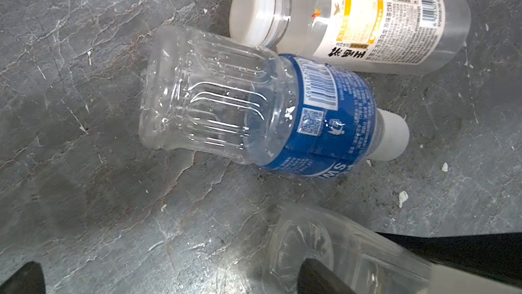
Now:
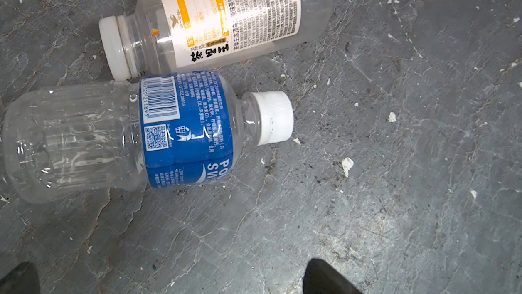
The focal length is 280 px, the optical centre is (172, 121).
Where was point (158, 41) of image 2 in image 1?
[314, 23]
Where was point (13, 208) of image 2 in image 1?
[91, 141]
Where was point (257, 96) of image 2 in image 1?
[381, 112]
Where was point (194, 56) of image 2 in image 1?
[333, 51]
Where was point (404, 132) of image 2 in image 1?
[450, 183]
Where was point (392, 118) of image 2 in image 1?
[445, 168]
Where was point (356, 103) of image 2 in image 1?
[421, 145]
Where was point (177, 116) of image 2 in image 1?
[335, 107]
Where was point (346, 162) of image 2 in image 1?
[403, 194]
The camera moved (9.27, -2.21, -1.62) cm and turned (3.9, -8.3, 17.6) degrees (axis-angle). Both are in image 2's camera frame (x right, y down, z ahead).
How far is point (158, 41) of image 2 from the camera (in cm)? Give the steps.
Same point in image 1: (314, 23)
Lens distortion: small, but non-square pixels can throw off triangulation
Depth ~ 16.5 cm
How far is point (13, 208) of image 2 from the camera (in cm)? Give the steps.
Same point in image 1: (91, 141)
Lens distortion: small, but non-square pixels can throw off triangulation
Depth ~ 19.3 cm
